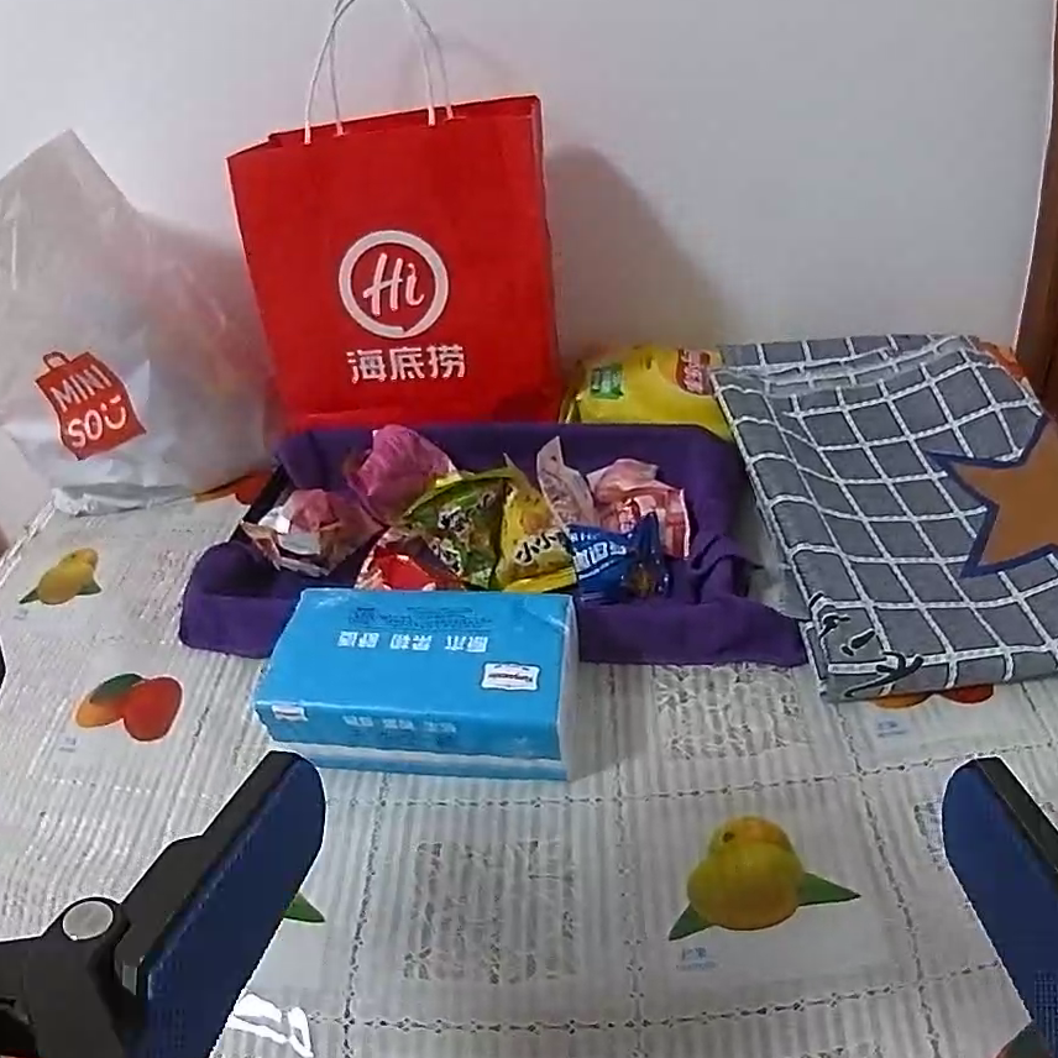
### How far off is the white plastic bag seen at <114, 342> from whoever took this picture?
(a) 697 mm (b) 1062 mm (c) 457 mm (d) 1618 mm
(c) 457 mm

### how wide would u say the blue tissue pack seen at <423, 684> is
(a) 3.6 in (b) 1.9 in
(a) 3.6 in

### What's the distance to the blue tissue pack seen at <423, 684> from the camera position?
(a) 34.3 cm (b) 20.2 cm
(a) 34.3 cm

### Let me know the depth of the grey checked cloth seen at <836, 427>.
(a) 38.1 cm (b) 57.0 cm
(b) 57.0 cm

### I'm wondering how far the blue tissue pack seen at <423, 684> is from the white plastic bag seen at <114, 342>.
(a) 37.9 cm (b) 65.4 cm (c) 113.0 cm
(a) 37.9 cm

